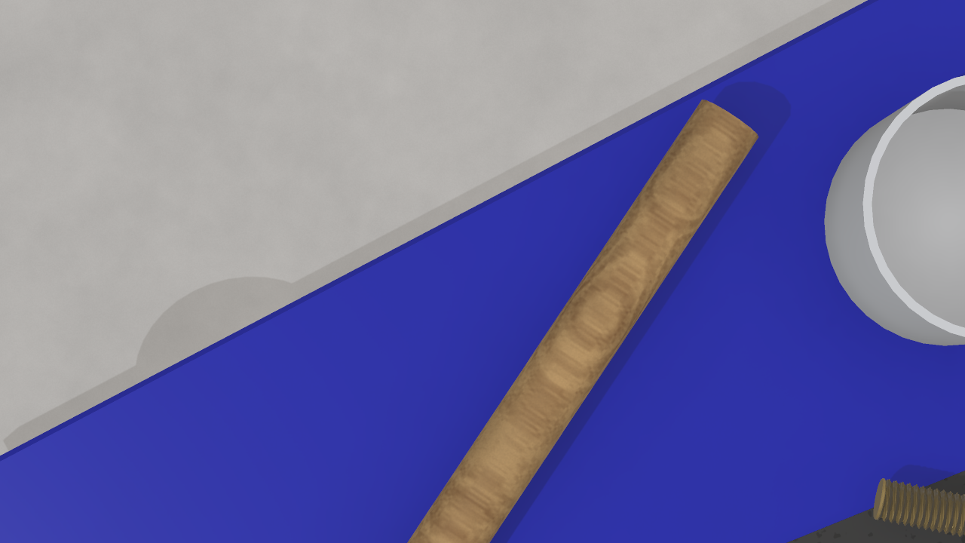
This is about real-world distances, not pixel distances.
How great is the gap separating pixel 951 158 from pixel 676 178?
106mm

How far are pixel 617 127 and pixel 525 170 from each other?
0.061m

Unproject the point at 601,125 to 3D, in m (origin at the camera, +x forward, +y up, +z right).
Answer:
(1.692, 0.087, 0.071)

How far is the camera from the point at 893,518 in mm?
1035

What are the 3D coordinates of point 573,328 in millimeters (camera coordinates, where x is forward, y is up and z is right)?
(1029, -21, 33)

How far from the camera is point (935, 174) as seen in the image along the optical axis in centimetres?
105.2

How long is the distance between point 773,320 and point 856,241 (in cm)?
8.4

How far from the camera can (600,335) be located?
40.48 inches

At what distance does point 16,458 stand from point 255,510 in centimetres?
9.1

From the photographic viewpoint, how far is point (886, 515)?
103.3 cm

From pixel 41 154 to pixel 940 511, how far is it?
2.627 feet

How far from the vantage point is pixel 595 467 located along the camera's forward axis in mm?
1052

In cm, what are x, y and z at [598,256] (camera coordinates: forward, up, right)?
(103.9, 0.5, 4.3)

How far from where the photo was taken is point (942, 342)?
101.2cm

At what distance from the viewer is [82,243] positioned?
1.688 meters

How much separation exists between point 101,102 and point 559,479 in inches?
28.01

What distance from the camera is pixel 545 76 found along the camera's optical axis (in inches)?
66.64

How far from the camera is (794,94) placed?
41.63 inches
